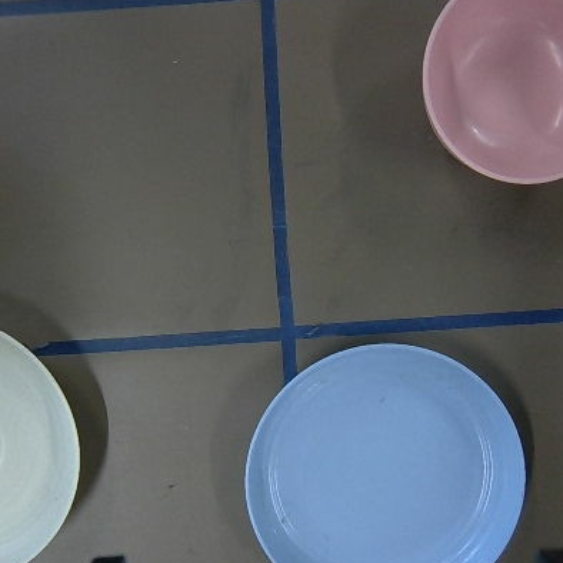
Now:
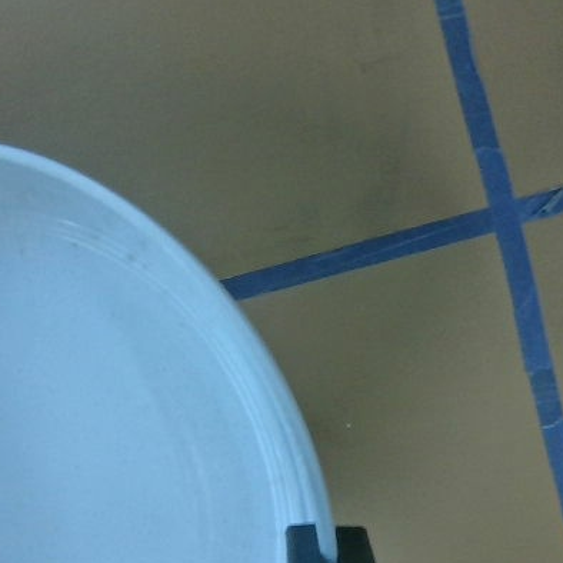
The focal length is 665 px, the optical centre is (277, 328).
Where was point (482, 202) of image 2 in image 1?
[277, 323]
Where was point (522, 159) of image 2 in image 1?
[301, 306]
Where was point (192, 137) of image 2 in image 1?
[133, 257]
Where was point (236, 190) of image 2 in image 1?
[151, 290]
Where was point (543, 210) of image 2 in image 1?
[307, 334]
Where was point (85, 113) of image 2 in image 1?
[76, 231]
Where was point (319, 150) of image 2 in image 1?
[199, 279]
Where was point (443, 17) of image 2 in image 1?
[275, 226]
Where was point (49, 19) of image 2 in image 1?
[67, 177]
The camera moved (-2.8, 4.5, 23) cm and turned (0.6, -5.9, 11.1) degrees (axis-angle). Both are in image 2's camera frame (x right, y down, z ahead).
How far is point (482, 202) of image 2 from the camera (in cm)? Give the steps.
Match in image 1: (277, 323)
Lens distortion: small
Without the rotation = (277, 323) rotated by (-0.6, 5.9, -11.1) degrees = (345, 323)
Shift in x = 345 − 482 = -137 px
Pixels from centre = 345 − 277 = 68 px
Depth = (focal length × move right − pixels from centre × move ahead) ÷ shift = (665 × (-2.8) − 68 × 23) ÷ (-137) = (-1862 − 1564) ÷ (-137) = -3426 ÷ (-137) = 25.0 cm
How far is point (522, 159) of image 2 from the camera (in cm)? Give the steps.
Match in image 1: (301, 306)
Lens distortion: small
Without the rotation = (301, 306) rotated by (-0.6, 5.9, -11.1) degrees = (366, 302)
Shift in x = 366 − 522 = -156 px
Pixels from centre = 366 − 277 = 89 px
Depth = (focal length × move right − pixels from centre × move ahead) ÷ shift = (665 × (-2.8) − 89 × 23) ÷ (-156) = (-1862 − 2047) ÷ (-156) = -3909 ÷ (-156) = 25.1 cm
